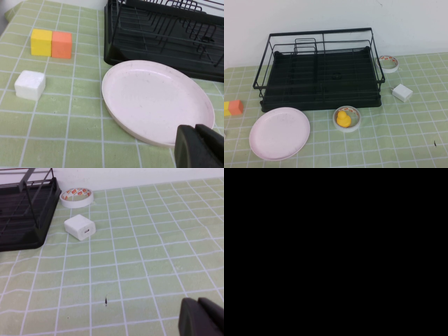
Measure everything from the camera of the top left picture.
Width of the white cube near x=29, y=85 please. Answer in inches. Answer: 1.7 in wide.
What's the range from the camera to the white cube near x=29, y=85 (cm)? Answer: The white cube near x=29, y=85 sits about 30.8 cm away.
